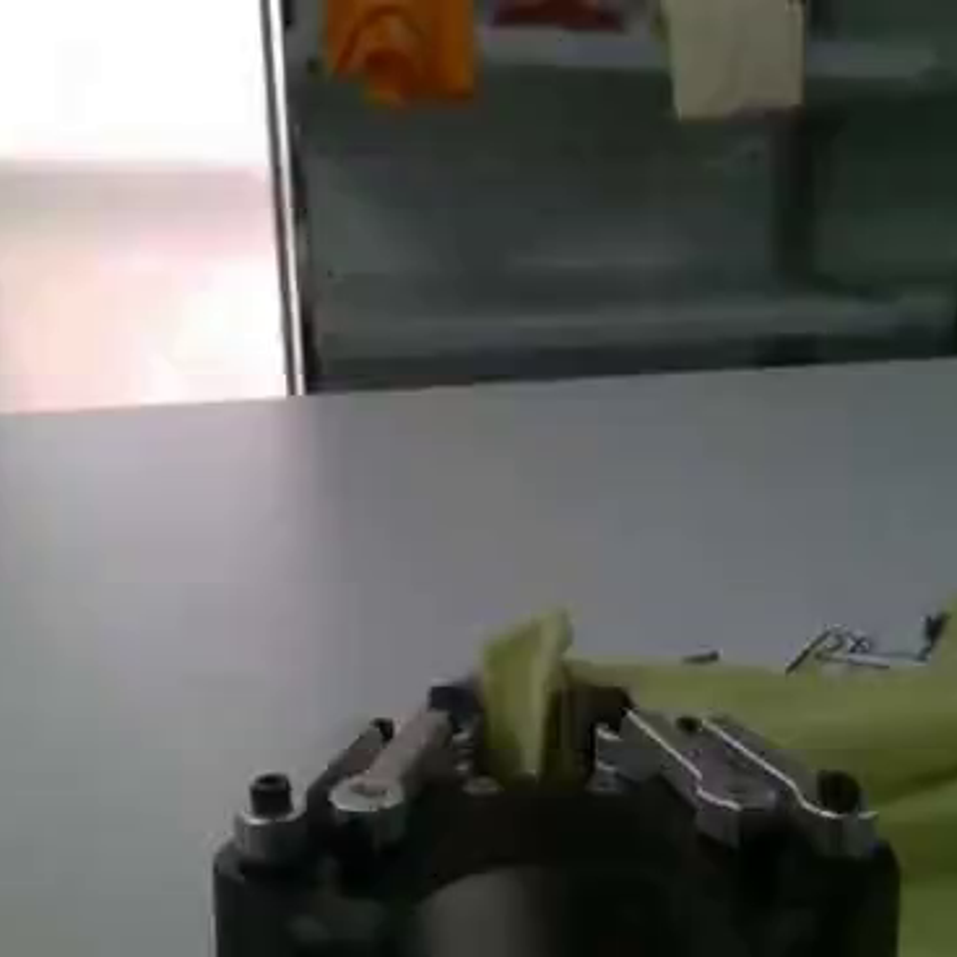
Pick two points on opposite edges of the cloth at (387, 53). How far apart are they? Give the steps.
True size ~ 18.1 cm
Edges: (323, 53), (474, 53)
Apparent size = 474 - 323 = 151 px
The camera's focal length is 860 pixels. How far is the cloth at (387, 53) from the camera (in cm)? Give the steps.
Depth = focal length * true size / apparent size = 860 * 18.1 / 151 = 103.1 cm
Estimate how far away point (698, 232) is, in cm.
157.9
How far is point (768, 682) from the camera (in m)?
0.272
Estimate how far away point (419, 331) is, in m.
1.141
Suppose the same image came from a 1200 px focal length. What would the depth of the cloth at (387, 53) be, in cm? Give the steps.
Depth = focal length * true size / apparent size = 1200 * 18.1 / 151 = 143.8 cm
